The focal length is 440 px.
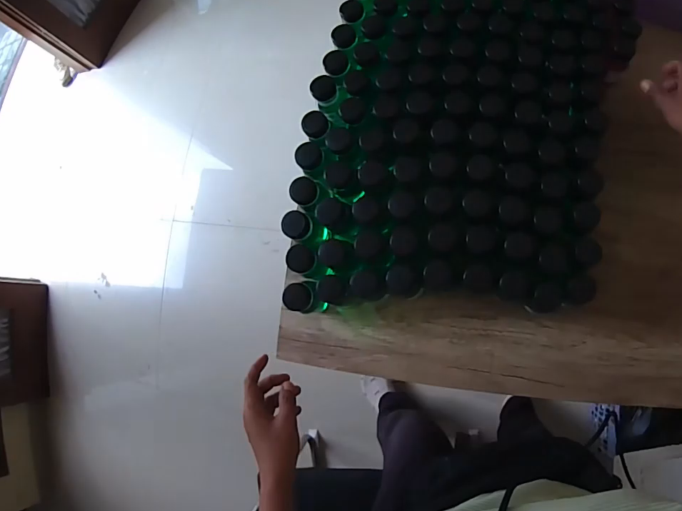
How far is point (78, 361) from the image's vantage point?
1707 mm

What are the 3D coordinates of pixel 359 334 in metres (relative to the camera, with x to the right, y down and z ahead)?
(0.022, 0.101, 0.562)

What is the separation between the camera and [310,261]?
51.5cm

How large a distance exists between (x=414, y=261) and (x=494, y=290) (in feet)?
0.300

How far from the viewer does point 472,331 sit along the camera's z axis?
52.9cm

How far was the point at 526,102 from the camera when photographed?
45.6 centimetres

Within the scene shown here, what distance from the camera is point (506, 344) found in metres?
0.511

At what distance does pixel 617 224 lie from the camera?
0.493 meters

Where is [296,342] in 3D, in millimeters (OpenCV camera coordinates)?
(-62, 113, 580)

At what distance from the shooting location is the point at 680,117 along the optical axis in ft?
1.160

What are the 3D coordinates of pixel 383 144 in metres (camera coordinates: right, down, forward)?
(0.045, -0.127, 0.493)

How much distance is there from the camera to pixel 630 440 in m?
0.811

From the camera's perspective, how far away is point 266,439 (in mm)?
451
